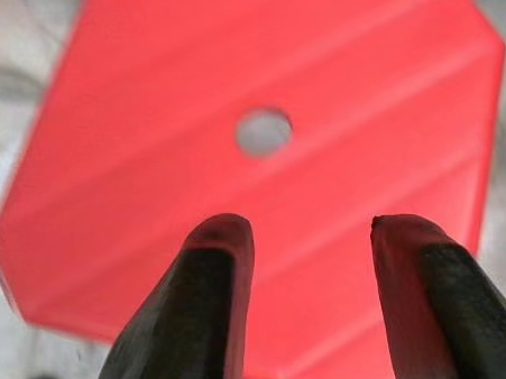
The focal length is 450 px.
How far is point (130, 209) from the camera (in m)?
0.251
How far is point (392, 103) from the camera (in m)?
0.267
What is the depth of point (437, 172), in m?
0.257
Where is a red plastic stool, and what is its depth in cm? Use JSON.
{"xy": [260, 127], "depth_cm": 26.3}
